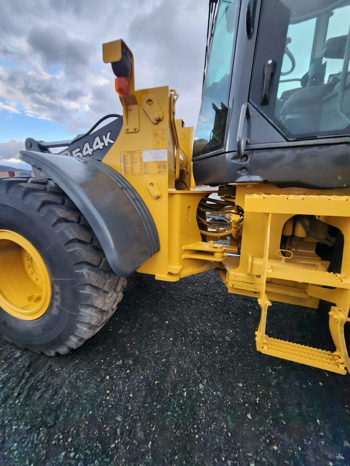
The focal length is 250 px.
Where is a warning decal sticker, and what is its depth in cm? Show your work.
Position in the image: (144, 162)
Opposite edges: (120, 163), (167, 161)
Size in the image = √((167 - 120)² + (163 - 161)²) = 47 px
True size ≈ 40.3 cm
Depth = focal length · true size / size in the image = 250 · 40.3 / 47 = 214.4 cm
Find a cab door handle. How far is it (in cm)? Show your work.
Position in the image: (241, 130)
Opposite edges: (239, 156), (246, 102)
Size in the image = √((246 - 239)² + (156 - 102)²) = 54 px
True size ≈ 40.6 cm
Depth = focal length · true size / size in the image = 250 · 40.6 / 54 = 188.0 cm
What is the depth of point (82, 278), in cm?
187.0
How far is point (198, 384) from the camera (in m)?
2.010
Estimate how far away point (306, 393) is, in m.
1.966
